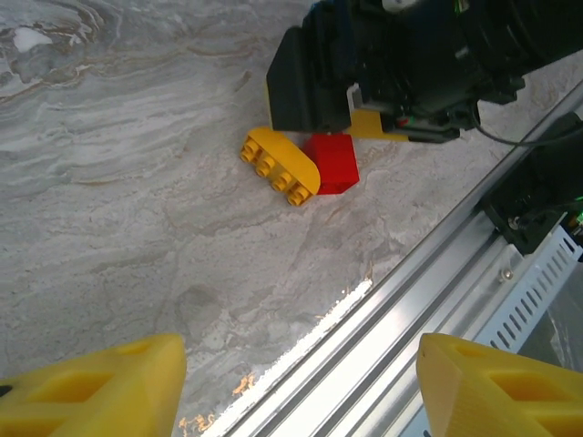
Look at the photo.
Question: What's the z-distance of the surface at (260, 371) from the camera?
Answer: 240 mm

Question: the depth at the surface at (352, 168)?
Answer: 265 mm

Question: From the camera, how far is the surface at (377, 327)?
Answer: 275 mm

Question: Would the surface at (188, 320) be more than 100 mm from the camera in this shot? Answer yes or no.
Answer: yes

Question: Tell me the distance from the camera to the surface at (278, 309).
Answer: 254 mm

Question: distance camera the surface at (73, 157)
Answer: 234 mm

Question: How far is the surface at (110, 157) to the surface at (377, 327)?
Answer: 229 mm

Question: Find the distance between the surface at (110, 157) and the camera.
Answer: 242 mm

